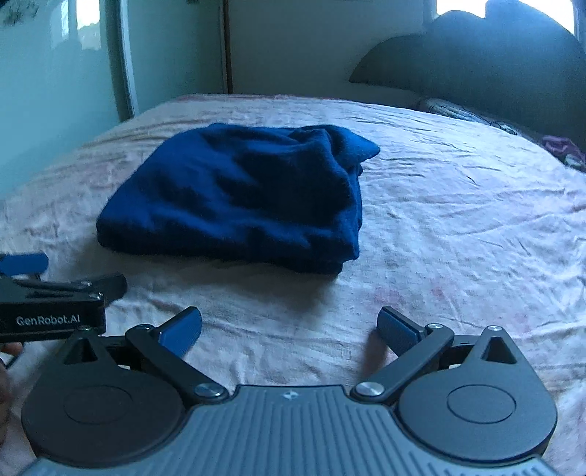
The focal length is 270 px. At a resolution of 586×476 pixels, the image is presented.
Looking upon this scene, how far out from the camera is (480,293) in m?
0.155

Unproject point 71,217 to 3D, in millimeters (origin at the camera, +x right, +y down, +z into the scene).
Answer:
(-249, -31, 235)

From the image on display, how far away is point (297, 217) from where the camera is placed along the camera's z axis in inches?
7.20

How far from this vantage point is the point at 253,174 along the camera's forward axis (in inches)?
8.38

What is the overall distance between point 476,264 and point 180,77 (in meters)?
1.394

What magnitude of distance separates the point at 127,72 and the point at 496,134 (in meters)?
1.244

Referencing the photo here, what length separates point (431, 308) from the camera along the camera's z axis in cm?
15.1

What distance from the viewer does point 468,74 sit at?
1.001 metres

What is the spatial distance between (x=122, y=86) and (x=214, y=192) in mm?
1025

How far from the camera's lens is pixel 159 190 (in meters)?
0.204

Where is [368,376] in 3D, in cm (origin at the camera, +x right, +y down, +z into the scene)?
(3.9, 6.7, 12.2)

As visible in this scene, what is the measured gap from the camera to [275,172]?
0.203 m

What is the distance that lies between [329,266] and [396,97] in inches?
57.00

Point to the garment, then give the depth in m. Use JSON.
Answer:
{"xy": [249, 197], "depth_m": 0.201}

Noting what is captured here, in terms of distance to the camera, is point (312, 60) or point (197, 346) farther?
point (312, 60)

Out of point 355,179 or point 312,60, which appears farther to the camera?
point 312,60

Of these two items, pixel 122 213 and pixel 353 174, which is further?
pixel 353 174

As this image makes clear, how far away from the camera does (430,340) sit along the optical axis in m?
0.078
